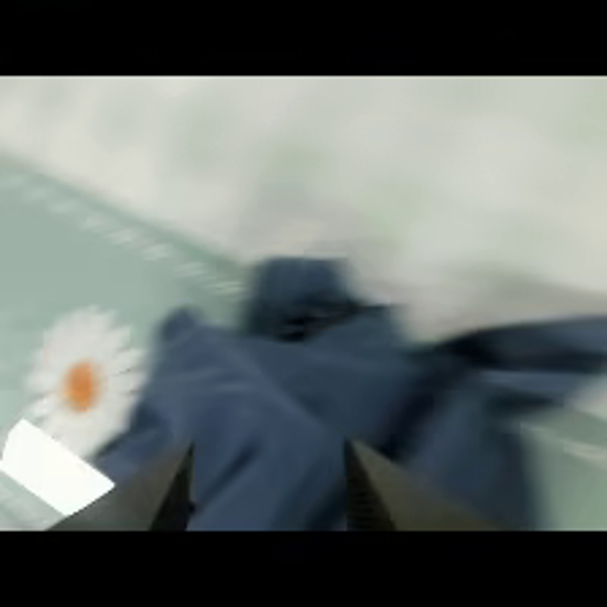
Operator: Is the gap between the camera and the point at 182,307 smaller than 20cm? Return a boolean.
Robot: False
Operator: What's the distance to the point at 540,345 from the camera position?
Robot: Roughly 32.7cm
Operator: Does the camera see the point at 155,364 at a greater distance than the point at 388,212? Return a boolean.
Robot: True
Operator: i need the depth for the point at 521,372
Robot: Roughly 33.3cm
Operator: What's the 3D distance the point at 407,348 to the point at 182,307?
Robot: Roughly 15.9cm
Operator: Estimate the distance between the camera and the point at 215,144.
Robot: Roughly 41.7cm
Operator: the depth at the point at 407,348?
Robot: Roughly 36.0cm
